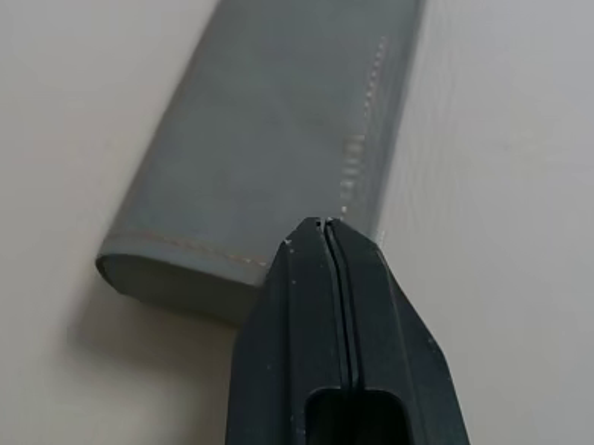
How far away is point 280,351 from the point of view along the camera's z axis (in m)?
0.086

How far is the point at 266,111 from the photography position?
0.143 meters

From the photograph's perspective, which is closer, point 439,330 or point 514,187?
point 439,330

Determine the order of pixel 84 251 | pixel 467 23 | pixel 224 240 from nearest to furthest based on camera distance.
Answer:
1. pixel 224 240
2. pixel 84 251
3. pixel 467 23

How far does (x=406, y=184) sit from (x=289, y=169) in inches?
1.76

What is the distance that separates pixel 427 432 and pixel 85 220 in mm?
114

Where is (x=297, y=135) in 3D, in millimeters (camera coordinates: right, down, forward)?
(0, -20, 140)

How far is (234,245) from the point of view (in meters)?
0.125

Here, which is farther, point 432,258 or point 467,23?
point 467,23

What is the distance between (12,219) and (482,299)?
0.125 metres

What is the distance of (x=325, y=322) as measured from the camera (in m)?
0.088

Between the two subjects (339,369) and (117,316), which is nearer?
(339,369)

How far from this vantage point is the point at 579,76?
7.39 inches

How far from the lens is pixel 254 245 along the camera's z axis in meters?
0.126

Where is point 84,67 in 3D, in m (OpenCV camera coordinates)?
(-0.069, -0.050, 0.187)

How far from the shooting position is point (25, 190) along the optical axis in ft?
0.536

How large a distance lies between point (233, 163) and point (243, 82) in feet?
0.081

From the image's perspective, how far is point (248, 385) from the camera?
0.080 meters

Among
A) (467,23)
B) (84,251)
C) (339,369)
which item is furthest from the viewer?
(467,23)

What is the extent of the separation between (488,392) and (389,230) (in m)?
0.046

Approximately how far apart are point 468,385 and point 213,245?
0.066 meters

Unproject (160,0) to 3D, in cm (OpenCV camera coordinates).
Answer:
(-4.8, -7.7, 20.3)

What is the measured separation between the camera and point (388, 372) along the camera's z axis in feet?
0.262
